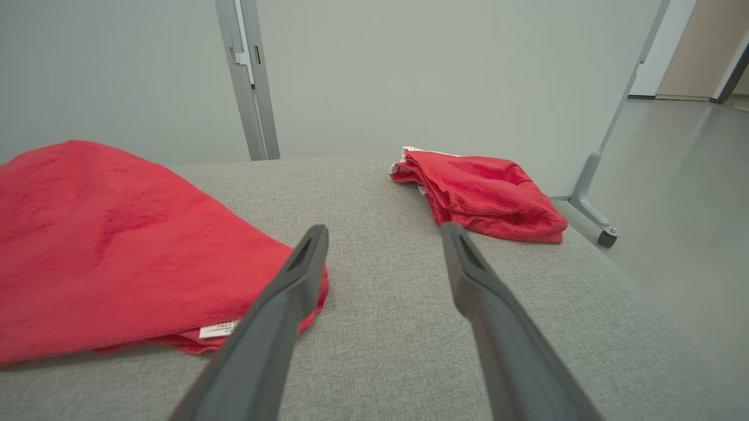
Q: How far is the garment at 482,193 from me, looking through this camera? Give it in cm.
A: The garment at 482,193 is at a depth of 30.1 cm.
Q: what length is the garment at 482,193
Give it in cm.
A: The true length of the garment at 482,193, not its pixel size, is 19.5 cm.
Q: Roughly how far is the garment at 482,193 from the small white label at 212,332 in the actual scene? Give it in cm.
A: The straight-line distance between the garment at 482,193 and the small white label at 212,332 is 26.3 cm.
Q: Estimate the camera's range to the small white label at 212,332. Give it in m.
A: From the lens, the small white label at 212,332 is about 0.180 m away.
